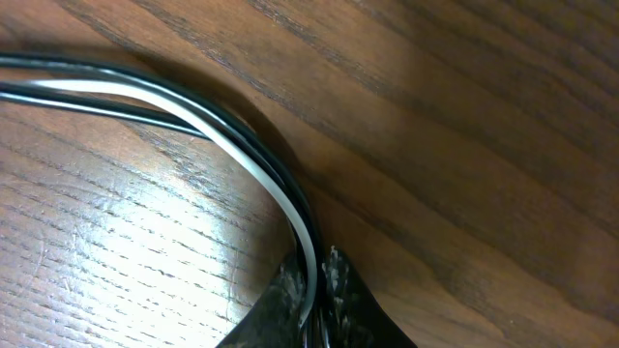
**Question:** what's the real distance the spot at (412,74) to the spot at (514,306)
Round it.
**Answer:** ~8 cm

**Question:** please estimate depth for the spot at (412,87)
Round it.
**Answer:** ~9 cm

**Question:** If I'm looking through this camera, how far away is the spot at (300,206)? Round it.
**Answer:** ~9 cm

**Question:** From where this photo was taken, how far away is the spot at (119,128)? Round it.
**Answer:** ~9 cm

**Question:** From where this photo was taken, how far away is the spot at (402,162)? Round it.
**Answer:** ~9 cm

